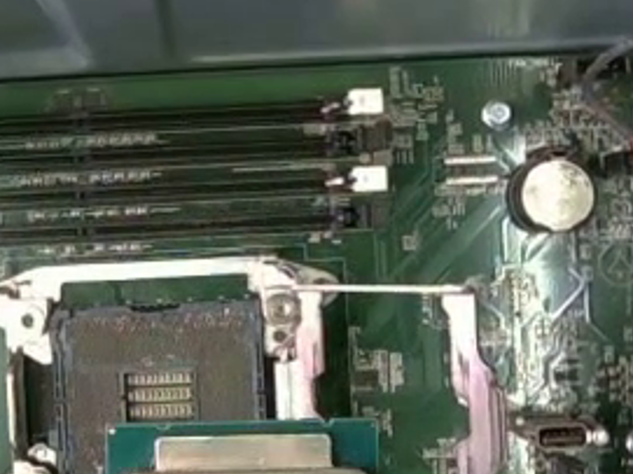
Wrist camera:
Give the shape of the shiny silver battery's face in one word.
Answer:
Round
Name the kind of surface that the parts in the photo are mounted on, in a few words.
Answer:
A green circuit board
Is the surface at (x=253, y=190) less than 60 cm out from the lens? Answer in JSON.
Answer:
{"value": true}
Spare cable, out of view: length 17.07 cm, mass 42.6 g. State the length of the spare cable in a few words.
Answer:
17.07 cm
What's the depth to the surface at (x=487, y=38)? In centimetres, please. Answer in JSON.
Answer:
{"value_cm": 25.1}
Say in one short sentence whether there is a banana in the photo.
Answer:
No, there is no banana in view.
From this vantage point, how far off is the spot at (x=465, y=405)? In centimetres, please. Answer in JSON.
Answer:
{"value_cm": 26.9}
